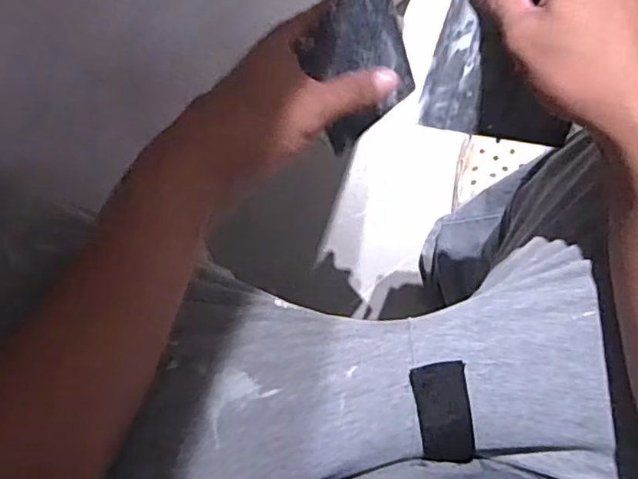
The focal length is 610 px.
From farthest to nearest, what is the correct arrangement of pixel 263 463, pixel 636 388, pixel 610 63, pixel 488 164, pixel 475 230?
pixel 488 164
pixel 475 230
pixel 263 463
pixel 636 388
pixel 610 63

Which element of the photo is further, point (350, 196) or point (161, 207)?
point (350, 196)

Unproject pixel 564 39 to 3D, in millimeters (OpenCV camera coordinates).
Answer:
(126, -102, 301)

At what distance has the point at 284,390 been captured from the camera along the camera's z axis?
384 millimetres

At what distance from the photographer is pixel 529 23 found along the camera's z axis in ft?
1.013

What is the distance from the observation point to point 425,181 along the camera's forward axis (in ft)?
2.715

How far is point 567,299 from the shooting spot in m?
0.367

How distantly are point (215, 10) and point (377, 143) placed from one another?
14.90 inches

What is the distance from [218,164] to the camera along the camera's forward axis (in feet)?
1.140

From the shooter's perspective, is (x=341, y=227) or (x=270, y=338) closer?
(x=270, y=338)

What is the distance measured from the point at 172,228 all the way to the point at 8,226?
0.104 meters

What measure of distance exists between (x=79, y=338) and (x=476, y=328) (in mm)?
229

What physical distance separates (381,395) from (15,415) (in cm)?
19.7

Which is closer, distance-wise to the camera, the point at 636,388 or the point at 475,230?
the point at 636,388

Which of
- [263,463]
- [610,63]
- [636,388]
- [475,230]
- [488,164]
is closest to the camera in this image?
[610,63]

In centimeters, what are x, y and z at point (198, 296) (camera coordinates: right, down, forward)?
(-7.7, 3.6, 40.7)

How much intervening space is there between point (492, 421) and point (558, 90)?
0.201 meters

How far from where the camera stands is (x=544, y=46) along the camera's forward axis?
0.305 meters

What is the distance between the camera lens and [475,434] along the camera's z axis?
0.380m

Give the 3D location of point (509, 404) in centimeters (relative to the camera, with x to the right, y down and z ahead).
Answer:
(11.7, 10.0, 37.5)

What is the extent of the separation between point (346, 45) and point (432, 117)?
0.077 meters

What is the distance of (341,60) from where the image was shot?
1.202ft

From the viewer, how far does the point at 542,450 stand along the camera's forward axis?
38.6 centimetres
